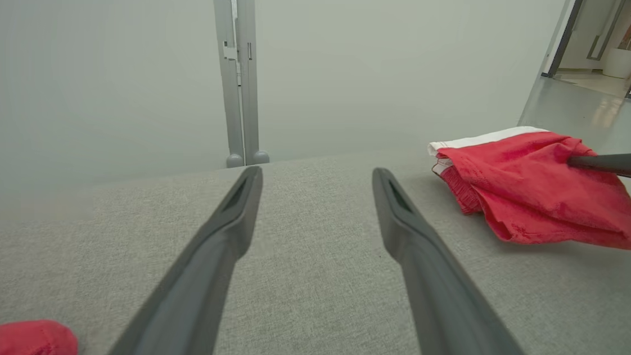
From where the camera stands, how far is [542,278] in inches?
9.81

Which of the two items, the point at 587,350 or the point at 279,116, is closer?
the point at 587,350

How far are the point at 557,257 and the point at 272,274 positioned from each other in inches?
10.80

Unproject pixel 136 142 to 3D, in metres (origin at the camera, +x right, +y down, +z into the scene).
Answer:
(-0.396, -0.079, 0.592)

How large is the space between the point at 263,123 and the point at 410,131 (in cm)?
46.0

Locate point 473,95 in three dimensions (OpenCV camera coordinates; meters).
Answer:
(0.506, -0.262, 0.870)

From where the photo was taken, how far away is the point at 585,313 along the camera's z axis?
0.732ft

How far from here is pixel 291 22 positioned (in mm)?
579

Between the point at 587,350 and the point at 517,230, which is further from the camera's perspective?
the point at 517,230

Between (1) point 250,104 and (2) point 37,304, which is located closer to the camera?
(2) point 37,304

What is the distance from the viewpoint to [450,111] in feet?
2.851

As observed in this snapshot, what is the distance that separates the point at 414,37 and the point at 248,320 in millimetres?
750

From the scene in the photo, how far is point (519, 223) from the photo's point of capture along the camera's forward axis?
266mm

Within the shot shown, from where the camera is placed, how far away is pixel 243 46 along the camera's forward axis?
572 mm

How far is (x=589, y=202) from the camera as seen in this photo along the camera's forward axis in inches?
10.16

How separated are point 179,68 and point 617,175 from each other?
0.691 meters

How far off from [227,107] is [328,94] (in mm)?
254

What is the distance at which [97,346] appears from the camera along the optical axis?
0.570ft

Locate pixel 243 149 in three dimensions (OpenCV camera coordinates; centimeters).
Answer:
(-18.4, -7.2, 69.6)

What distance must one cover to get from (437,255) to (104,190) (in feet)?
1.272

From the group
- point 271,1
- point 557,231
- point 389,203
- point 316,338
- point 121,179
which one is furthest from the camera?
point 121,179

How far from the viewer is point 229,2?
52.3 cm

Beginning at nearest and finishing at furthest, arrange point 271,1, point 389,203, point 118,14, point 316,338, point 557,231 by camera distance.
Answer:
point 389,203
point 316,338
point 557,231
point 118,14
point 271,1
